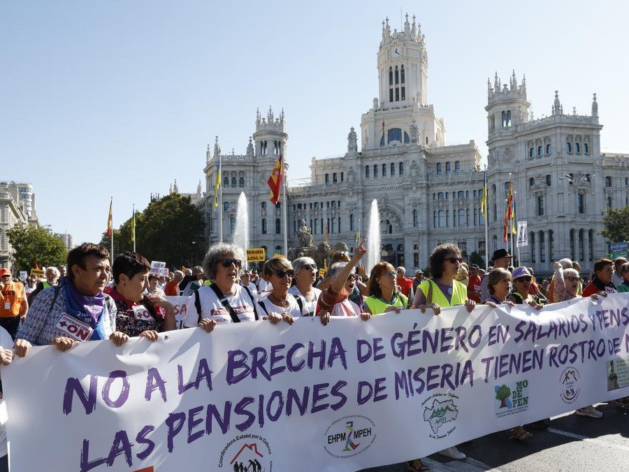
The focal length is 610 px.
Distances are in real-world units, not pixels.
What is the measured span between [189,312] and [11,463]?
6.78ft

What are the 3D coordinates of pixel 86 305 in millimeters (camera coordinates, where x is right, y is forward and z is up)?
(-1736, 4713, -533)

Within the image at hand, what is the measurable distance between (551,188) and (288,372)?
66.4 m

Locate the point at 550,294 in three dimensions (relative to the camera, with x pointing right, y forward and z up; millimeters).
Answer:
(5055, 12782, -1259)

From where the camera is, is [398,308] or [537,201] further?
[537,201]

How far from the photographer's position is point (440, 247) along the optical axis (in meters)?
7.12

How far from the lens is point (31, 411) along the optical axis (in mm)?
4253

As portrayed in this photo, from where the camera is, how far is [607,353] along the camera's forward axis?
786cm

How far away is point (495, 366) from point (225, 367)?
10.6 feet

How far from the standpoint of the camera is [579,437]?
702cm

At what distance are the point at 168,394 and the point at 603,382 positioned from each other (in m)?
5.73

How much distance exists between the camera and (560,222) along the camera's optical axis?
64.9 meters

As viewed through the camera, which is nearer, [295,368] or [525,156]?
[295,368]

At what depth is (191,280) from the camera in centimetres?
1405

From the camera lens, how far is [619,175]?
2763 inches

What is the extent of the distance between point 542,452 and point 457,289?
79.0 inches

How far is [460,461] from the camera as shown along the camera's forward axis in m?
6.37

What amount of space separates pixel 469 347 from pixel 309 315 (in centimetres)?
180

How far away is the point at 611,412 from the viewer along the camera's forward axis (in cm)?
810

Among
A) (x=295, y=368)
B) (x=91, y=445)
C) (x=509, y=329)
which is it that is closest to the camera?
(x=91, y=445)

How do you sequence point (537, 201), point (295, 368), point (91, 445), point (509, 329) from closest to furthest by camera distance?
point (91, 445) < point (295, 368) < point (509, 329) < point (537, 201)

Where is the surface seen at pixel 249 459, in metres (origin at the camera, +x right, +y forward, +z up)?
(-0.55, 5.13, -1.88)
